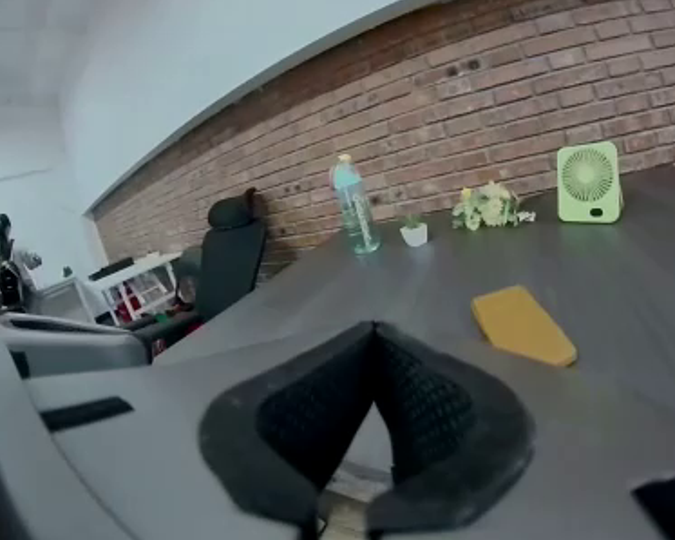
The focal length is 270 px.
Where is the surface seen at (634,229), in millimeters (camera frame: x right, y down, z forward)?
(535, -35, 327)

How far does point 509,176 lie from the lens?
723 mm

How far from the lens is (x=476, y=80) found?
0.629 meters

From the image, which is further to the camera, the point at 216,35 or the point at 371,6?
the point at 216,35

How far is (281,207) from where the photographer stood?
1.267m

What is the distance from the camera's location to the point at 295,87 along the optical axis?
949mm

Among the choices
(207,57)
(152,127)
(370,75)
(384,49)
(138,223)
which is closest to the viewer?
(384,49)

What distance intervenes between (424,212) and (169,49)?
5.044 ft

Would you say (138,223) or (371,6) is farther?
(138,223)

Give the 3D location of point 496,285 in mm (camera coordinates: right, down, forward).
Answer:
(253, 35, 402)

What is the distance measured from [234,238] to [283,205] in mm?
268

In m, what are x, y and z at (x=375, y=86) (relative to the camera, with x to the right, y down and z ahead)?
(0.119, -0.631, 0.795)

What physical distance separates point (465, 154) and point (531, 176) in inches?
8.89

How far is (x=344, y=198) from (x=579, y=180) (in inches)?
22.79

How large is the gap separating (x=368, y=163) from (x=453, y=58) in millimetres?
479

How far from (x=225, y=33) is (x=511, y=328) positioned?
1363 millimetres

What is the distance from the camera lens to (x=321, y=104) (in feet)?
3.044

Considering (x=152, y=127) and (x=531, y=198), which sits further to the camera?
(x=152, y=127)

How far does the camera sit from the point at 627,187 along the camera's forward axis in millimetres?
459

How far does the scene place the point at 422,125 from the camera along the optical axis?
0.785 meters

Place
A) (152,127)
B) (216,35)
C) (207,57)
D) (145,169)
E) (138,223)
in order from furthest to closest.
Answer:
(138,223) > (145,169) > (152,127) > (207,57) > (216,35)

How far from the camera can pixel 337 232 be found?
1.104 m

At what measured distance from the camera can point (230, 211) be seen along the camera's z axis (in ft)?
4.045
